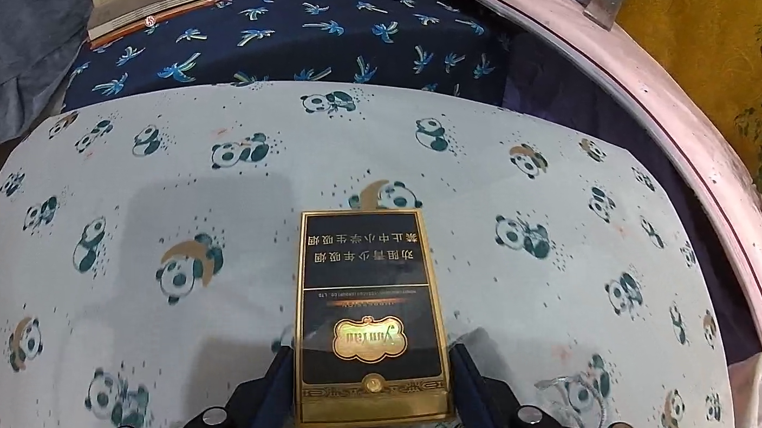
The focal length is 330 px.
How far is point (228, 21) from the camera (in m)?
0.323
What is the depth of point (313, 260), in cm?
13.1
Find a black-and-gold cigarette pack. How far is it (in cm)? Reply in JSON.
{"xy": [366, 313], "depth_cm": 12.1}
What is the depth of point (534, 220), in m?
0.180
